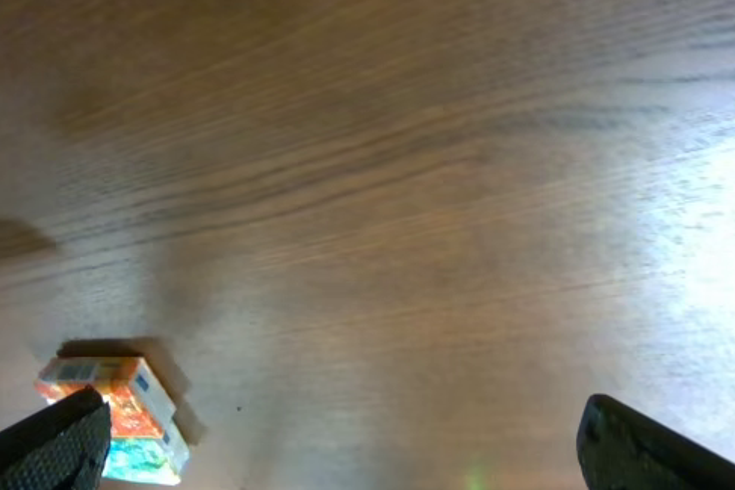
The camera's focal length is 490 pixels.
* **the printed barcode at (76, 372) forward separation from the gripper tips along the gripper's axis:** 0.170 m
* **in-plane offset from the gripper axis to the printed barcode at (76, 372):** 0.167 m left and 0.133 m down
